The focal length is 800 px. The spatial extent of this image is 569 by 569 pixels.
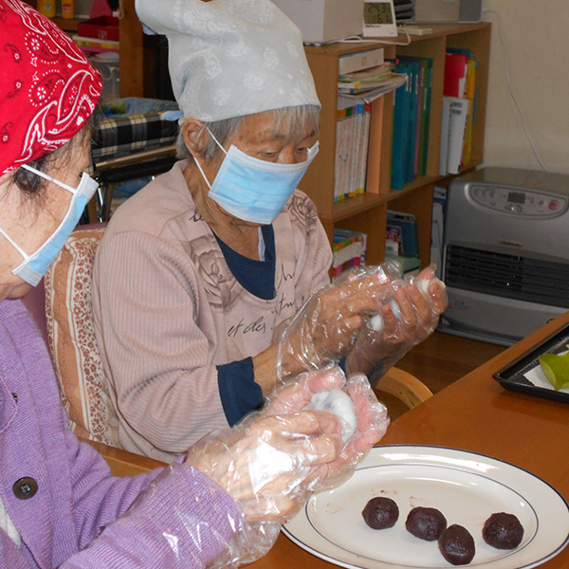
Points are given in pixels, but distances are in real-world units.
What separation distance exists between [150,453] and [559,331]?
827 millimetres

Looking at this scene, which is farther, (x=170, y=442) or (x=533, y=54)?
(x=533, y=54)

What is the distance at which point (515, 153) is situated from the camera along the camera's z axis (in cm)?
344

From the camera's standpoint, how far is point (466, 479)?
1.09 meters

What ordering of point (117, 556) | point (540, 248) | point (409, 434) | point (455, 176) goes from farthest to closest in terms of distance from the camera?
point (455, 176), point (540, 248), point (409, 434), point (117, 556)

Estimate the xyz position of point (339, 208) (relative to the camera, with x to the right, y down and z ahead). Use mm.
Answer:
(190, -262, 2738)

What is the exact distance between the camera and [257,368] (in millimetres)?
1392

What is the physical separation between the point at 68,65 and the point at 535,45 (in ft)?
9.49

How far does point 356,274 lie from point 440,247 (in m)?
1.98

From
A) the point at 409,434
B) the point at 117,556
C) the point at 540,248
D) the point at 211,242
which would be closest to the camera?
the point at 117,556

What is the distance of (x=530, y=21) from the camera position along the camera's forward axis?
3.27m

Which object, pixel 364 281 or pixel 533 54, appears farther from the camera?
pixel 533 54

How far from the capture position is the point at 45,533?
102cm

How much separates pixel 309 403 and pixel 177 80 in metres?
0.72

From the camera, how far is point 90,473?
3.73 feet

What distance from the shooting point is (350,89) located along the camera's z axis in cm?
255

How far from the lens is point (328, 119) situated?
257 cm

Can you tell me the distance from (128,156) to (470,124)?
1.73m

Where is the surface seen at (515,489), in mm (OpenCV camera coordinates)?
(308, 274, 1064)

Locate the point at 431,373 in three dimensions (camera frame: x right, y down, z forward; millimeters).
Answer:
(553, 334, 3010)

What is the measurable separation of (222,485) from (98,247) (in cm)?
67

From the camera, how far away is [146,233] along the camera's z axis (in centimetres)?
135

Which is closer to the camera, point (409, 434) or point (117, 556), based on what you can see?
point (117, 556)
